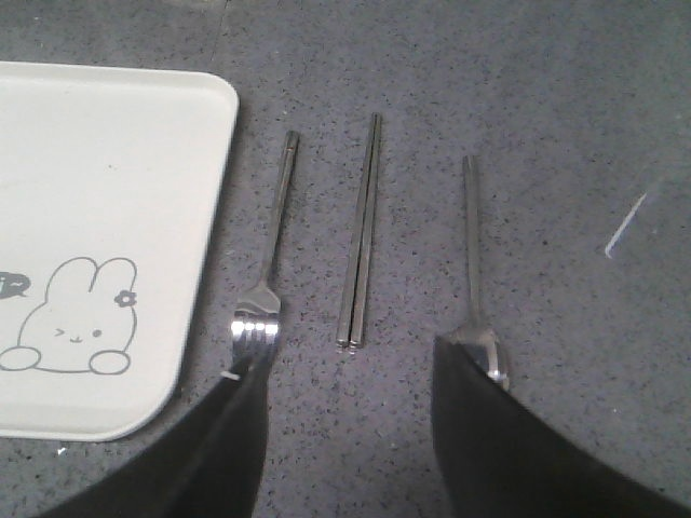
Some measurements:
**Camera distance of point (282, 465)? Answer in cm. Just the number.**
25.3

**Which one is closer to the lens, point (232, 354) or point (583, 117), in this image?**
point (232, 354)

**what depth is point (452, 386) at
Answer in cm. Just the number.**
9.7

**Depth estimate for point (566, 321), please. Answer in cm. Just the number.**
30.2

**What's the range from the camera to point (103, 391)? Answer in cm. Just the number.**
26.9

